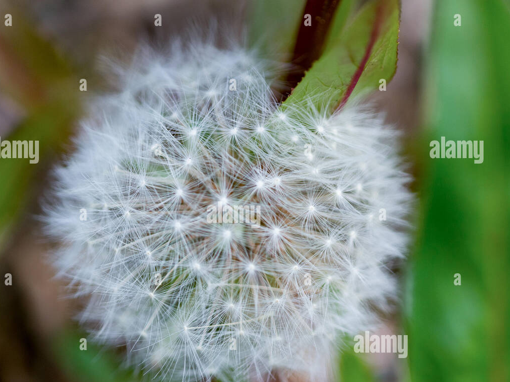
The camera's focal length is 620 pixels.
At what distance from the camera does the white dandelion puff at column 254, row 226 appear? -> 7.2cm
